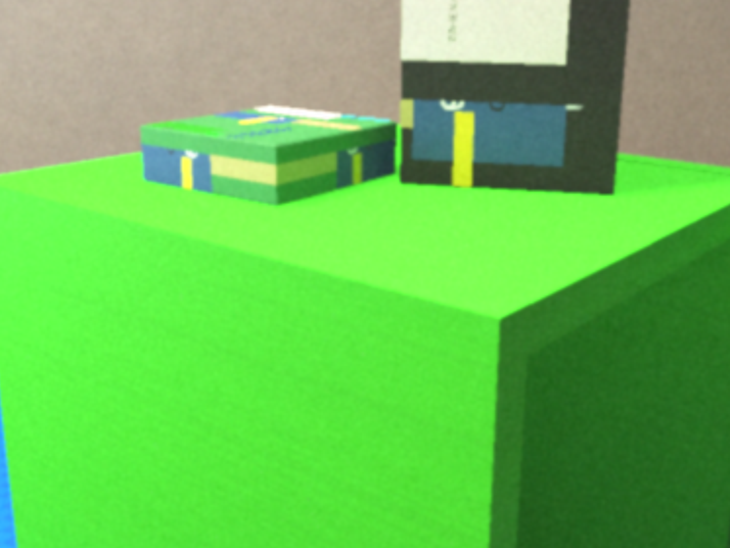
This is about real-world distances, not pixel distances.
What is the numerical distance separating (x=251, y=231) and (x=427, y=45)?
122mm

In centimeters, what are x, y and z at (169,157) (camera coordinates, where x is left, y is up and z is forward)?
(8.5, 5.1, 40.6)

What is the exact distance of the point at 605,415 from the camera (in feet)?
1.71

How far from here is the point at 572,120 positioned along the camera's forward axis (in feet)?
1.29

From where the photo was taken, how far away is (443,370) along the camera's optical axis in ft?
0.88

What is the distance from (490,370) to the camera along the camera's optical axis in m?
0.26

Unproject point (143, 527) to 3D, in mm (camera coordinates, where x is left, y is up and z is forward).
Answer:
(92, -106, 394)

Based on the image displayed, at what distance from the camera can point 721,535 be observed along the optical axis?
0.49 meters

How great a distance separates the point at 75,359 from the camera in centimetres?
39.9

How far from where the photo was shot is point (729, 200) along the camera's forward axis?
392mm

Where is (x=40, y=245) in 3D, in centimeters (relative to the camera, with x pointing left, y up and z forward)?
(13.6, 1.2, 39.6)

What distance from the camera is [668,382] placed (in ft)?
1.61

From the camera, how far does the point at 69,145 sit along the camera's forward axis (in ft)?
8.69
